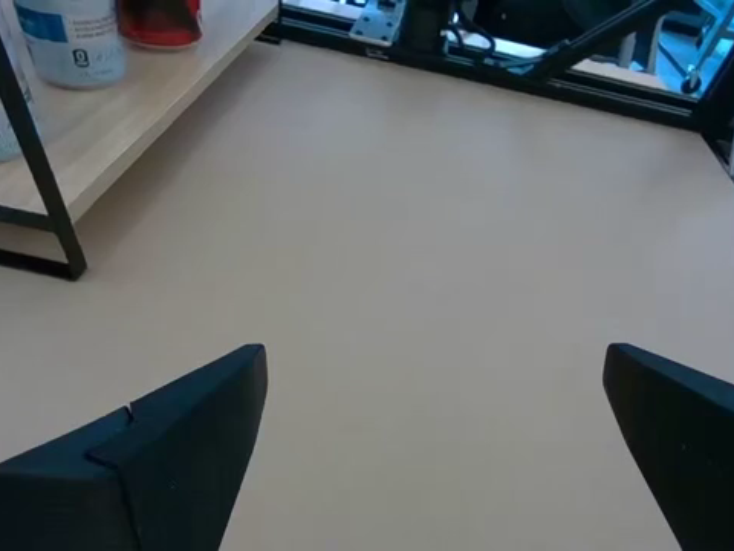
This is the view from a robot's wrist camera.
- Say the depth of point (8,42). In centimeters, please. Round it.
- It's 24 cm away.
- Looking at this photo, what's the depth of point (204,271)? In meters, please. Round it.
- That's 0.31 m.
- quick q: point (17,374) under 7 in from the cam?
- No
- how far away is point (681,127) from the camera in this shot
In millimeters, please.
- 624 mm.
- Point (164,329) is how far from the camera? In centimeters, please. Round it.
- Depth: 28 cm.
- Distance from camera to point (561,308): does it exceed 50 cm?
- No
